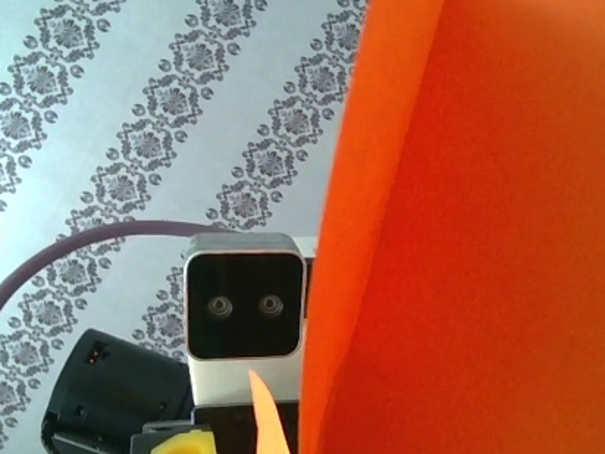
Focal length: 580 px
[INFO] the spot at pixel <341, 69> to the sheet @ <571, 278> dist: 60 cm
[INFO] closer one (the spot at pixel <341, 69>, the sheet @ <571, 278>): the sheet @ <571, 278>
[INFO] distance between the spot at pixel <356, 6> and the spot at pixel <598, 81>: 60 cm
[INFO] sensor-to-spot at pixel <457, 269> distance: 16 cm
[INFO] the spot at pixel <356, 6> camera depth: 72 cm
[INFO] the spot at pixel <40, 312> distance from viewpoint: 71 cm
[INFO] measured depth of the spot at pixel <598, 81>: 16 cm
